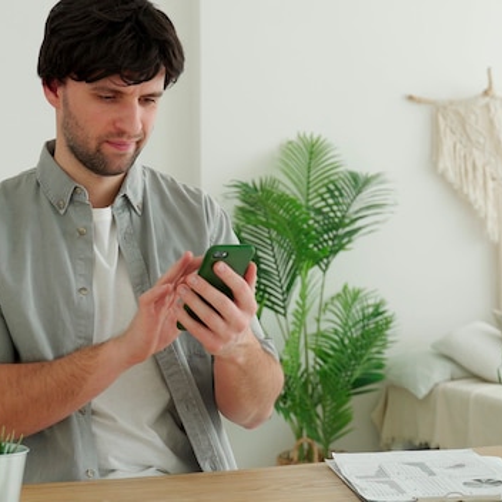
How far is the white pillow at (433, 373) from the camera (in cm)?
464.8
